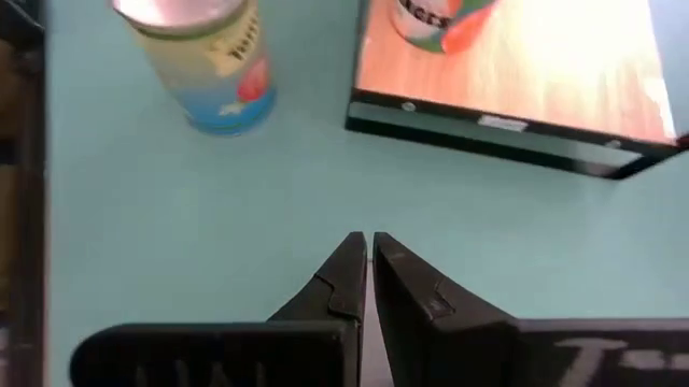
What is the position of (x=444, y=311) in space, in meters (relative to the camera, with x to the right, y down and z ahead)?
(0.017, 0.020, 0.060)

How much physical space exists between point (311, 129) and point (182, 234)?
0.11m

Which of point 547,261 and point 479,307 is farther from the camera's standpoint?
point 547,261

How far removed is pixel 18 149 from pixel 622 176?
424 mm

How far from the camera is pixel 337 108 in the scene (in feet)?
0.85

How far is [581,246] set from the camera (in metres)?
0.23

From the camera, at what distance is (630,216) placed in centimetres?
23.6

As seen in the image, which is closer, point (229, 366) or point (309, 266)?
point (229, 366)

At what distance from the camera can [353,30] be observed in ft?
0.94

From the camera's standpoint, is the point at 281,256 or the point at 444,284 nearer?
the point at 444,284

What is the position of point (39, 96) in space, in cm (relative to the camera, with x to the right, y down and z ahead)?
(-22.8, -7.2, 25.9)

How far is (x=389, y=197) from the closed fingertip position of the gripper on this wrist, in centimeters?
13.1

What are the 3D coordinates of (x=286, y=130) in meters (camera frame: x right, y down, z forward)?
(-0.041, -0.045, 0.253)

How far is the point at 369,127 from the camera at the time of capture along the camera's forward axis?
0.812 ft

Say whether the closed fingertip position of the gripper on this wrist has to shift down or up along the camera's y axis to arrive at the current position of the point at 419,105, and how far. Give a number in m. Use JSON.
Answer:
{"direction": "up", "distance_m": 0.073}

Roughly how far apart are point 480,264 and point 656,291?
11.2 cm

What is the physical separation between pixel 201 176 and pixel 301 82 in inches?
4.04

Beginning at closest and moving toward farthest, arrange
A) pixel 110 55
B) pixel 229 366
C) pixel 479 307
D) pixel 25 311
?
pixel 229 366
pixel 479 307
pixel 25 311
pixel 110 55

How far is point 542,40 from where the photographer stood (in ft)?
0.76

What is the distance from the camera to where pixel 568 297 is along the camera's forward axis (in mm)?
217

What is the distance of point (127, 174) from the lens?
239 millimetres

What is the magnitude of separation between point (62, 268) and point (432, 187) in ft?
0.80

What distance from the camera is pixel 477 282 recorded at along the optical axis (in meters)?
0.22

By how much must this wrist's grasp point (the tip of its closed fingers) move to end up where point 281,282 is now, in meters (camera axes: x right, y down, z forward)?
(-0.049, 0.037, 0.108)

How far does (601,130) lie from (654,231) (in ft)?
0.28

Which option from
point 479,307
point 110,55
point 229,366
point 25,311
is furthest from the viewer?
point 110,55

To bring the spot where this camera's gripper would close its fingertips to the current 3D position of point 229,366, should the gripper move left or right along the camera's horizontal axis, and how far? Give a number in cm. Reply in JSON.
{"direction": "left", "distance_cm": 2.2}
